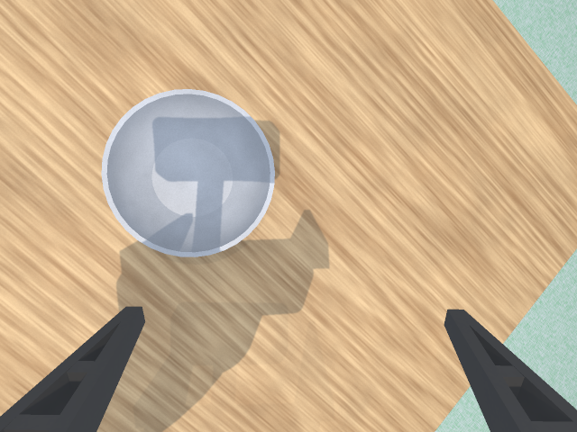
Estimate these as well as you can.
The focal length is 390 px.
(1) How big is the sideways gap from the hand to the bowl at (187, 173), and which way?
Solution: Left by 73 mm
(2) Tell the distance of the fingers tips to the spot at (193, 300).
Solution: 196 mm
(3) How far above or below the gripper's pointing line is the spot at (526, 76) in the wrist camera image?
Solution: Up by 20 mm
(4) What side-to-side motion aligns the claw with the spot at (557, 157)?
Solution: Right by 226 mm
(5) Where does the spot at (526, 76) sit laterally compared with the fingertips?
Solution: Right by 194 mm
